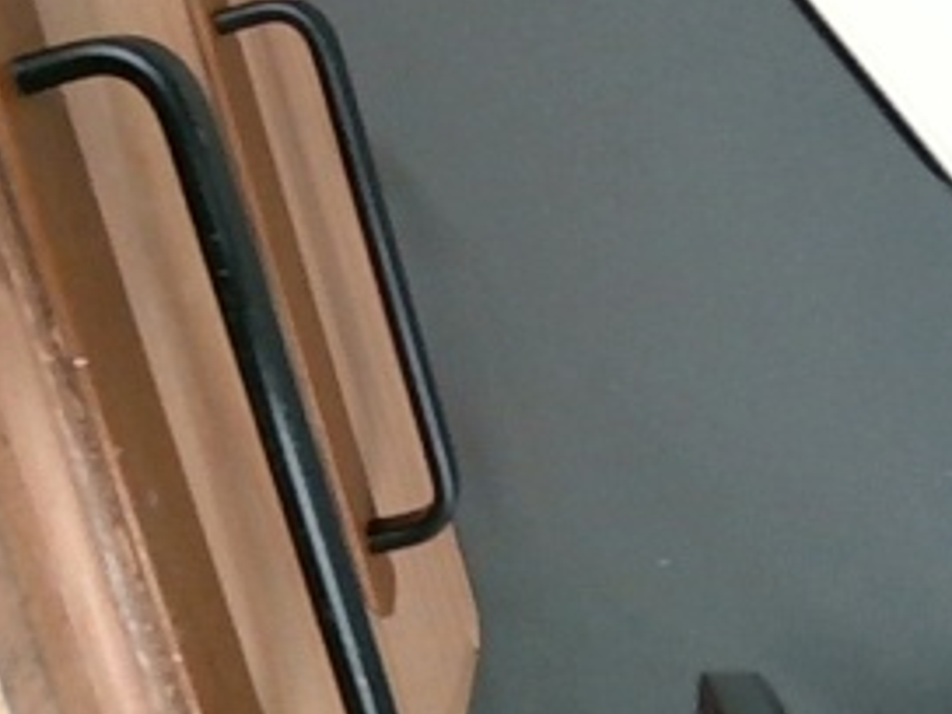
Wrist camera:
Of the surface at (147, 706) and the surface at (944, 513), the surface at (147, 706) is higher.
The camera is 51 cm above the table.
